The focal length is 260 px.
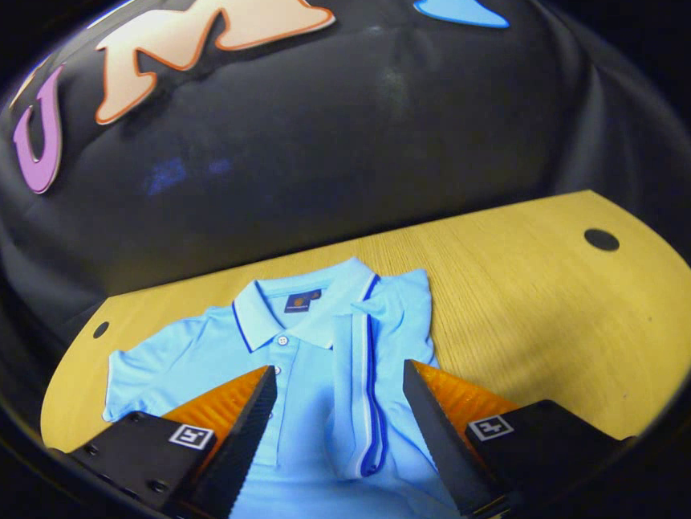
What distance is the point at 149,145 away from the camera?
0.764 feet

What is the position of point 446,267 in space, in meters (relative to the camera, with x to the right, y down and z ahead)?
(0.108, 0.010, 0.260)

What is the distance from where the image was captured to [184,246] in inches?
13.27

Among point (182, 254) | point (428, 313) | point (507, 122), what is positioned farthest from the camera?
point (182, 254)

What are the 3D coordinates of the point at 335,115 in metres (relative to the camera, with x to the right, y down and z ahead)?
(-0.010, -0.186, 0.250)

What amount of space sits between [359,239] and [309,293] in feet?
0.396

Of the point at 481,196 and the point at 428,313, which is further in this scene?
the point at 481,196

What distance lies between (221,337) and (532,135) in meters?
0.533

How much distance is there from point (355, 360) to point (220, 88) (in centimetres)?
34.9

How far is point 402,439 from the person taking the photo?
0.393 ft

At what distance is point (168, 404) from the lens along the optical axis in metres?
0.175

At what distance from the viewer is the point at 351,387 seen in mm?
160

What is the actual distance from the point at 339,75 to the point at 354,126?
0.075m

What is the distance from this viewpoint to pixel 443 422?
0.076m

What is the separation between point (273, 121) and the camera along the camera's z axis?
0.247m

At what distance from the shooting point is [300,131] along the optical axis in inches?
10.16

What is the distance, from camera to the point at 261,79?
21.1 centimetres

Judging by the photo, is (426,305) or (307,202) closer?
(426,305)

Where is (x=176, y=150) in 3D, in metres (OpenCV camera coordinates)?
(-0.215, -0.158, 0.247)

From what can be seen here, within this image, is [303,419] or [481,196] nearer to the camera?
[303,419]

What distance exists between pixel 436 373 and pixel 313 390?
0.324 feet

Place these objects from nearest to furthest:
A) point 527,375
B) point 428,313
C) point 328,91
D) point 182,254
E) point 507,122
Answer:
1. point 527,375
2. point 428,313
3. point 328,91
4. point 507,122
5. point 182,254

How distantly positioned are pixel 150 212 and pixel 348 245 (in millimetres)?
305
